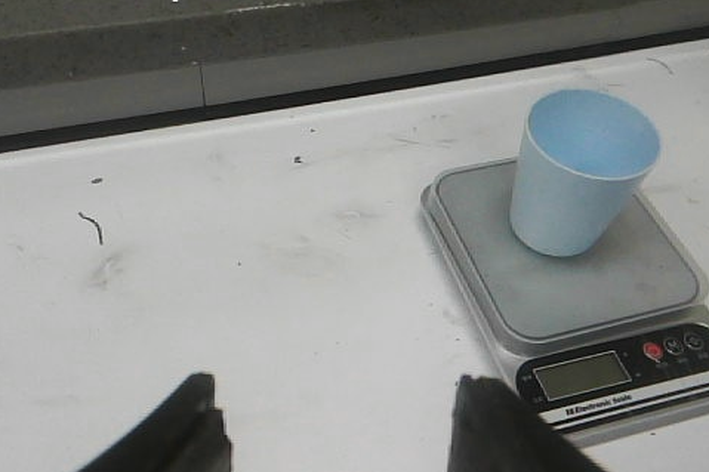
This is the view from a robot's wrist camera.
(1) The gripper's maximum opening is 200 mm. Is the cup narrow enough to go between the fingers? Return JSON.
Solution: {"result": true}
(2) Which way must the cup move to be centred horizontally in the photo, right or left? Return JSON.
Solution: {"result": "left"}
